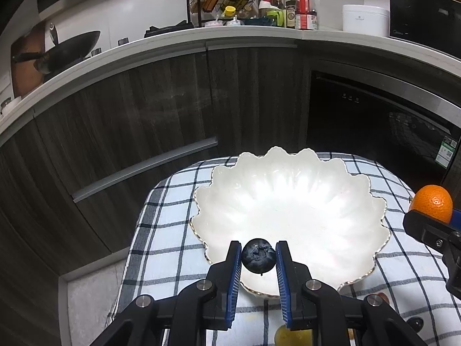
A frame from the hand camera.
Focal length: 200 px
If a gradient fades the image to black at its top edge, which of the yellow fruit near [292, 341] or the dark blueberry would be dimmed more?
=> the dark blueberry
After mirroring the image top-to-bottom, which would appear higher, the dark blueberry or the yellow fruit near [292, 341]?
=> the yellow fruit
